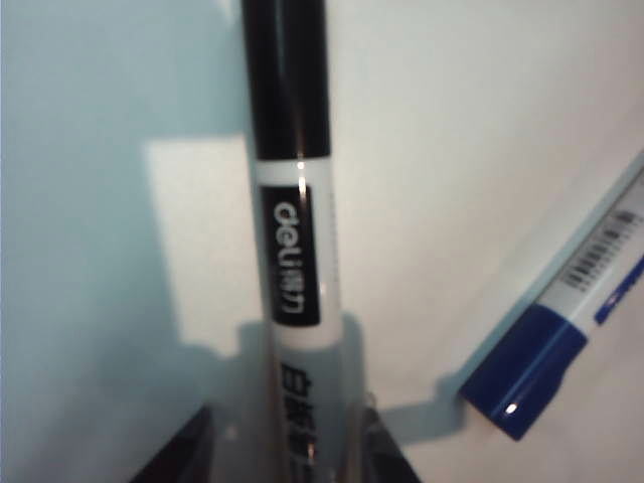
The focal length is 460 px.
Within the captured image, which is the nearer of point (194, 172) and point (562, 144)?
point (194, 172)

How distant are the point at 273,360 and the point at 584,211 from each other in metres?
0.090

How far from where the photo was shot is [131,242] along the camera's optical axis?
0.305 feet

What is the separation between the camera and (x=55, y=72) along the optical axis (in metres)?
0.083

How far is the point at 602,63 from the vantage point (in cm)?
11.5

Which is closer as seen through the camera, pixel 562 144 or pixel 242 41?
pixel 242 41

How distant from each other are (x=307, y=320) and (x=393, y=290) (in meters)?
0.030

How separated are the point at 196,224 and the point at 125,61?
3.3 cm

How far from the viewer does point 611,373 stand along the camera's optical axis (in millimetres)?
139

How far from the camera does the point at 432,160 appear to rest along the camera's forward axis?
108 mm

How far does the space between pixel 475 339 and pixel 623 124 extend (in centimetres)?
6.9

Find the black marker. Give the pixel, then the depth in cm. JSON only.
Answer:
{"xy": [293, 201], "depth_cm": 8.5}

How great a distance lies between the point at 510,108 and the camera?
11.1 centimetres

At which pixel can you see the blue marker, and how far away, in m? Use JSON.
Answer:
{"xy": [543, 352], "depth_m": 0.113}

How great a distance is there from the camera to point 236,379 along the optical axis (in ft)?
0.347

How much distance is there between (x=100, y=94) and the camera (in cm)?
8.6

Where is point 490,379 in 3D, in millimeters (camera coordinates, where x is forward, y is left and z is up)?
(115, -40, -34)

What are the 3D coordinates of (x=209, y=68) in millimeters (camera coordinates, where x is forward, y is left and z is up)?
(90, 24, 34)
